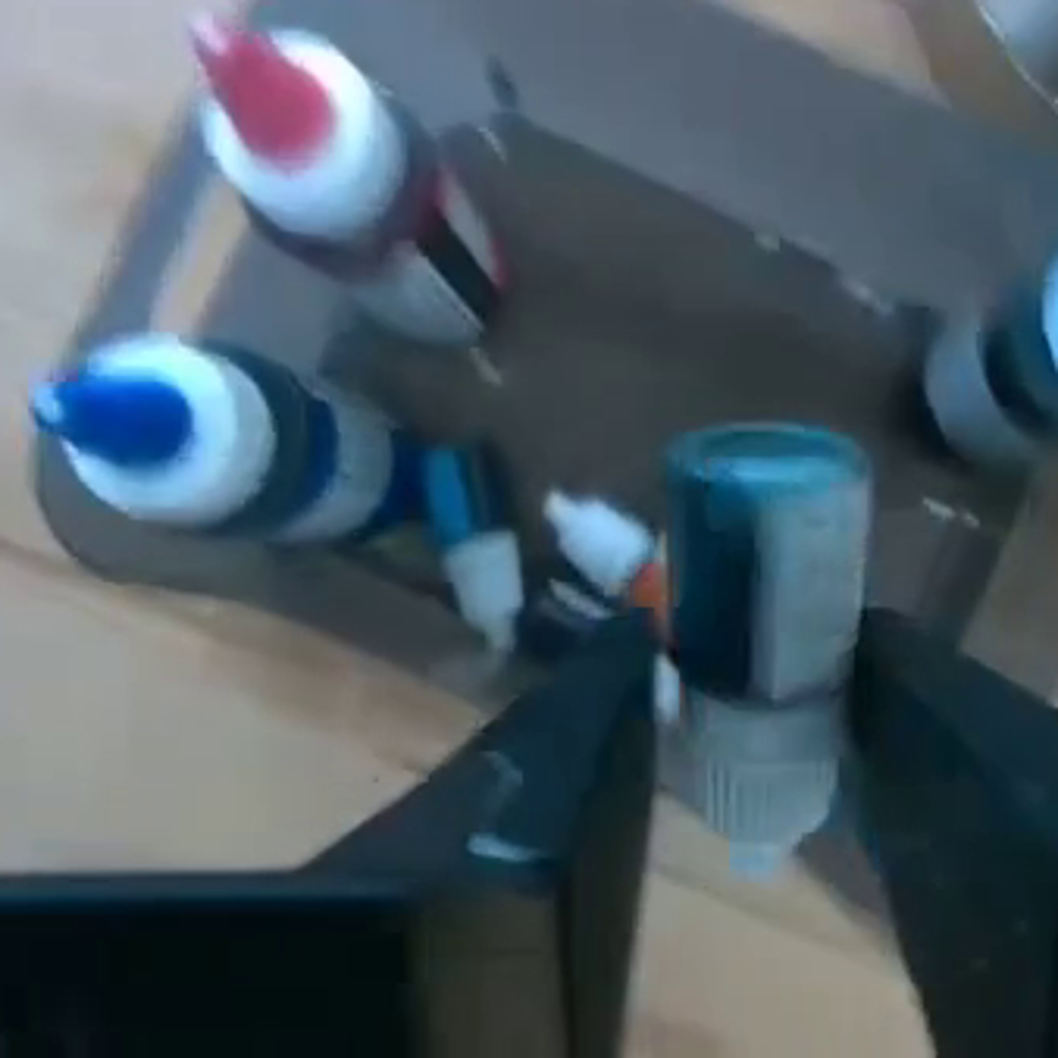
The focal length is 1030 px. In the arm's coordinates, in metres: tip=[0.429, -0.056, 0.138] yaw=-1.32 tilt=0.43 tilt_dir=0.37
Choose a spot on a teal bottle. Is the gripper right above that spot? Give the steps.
Teal bottle: pixel (768, 558)
Spot straight below the gripper: (773, 666)
Offset right in the picture ~ -0.001 m
Offset up in the picture ~ 0.011 m
Picture right, in the arm's axes = (cos(yaw), sin(yaw)) = (cos(-1.32), sin(-1.32)) = (0.248, -0.969)
Picture up, in the arm's axes = (-sin(yaw), cos(yaw)) = (0.969, 0.248)
Move = offset right * picture right + offset up * picture up = -0.001 * (0.248, -0.969) + 0.011 * (0.969, 0.248) = (0.010, 0.004) m
New position = tip + move = (0.429, -0.056) + (0.010, 0.004) = (0.439, -0.052) m
Distance to move = sqrt(0.010**2 + 0.004**2) = 0.011 m
Lined up (within 0.02 m)? 0.011 < 0.02, so yes
